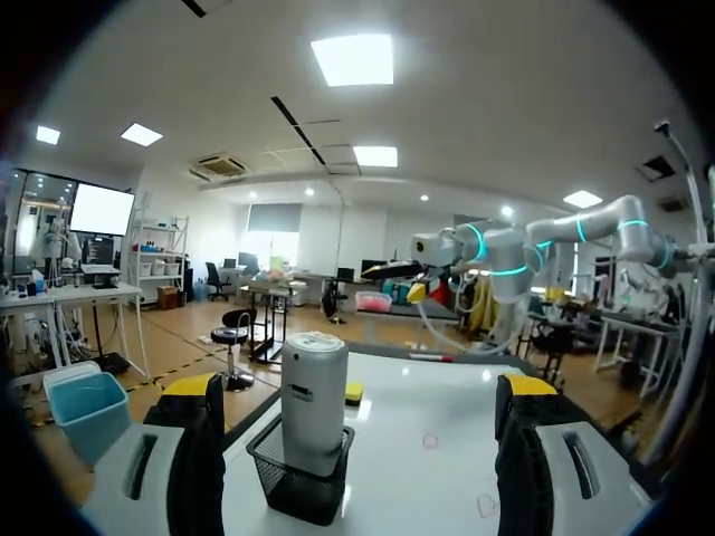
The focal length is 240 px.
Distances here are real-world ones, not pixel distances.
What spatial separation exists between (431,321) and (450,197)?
130.97 inches

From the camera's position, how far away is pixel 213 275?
4340 millimetres

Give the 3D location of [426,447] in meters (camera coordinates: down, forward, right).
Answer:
(0.256, 0.277, 0.094)

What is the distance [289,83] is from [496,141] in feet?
7.54

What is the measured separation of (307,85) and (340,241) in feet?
11.24

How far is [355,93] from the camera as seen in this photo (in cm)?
172.9

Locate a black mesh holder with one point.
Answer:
(298,484)

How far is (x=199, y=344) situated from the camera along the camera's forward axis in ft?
6.99

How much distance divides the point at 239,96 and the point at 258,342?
2598 millimetres

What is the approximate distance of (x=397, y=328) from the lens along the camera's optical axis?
3.83m

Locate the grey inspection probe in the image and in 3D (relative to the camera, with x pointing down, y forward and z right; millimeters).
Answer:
(314,395), at (81, 143, -33)

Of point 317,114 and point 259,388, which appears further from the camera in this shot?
point 317,114

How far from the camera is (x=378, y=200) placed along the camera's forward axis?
477.0cm

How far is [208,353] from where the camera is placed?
6.564 ft

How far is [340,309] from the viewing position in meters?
4.84

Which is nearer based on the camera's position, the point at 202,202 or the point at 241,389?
the point at 241,389

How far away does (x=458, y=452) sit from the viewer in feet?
0.84

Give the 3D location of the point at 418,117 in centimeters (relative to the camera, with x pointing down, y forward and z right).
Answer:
(-167.7, 204.4, 58.4)

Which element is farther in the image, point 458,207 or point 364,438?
point 458,207
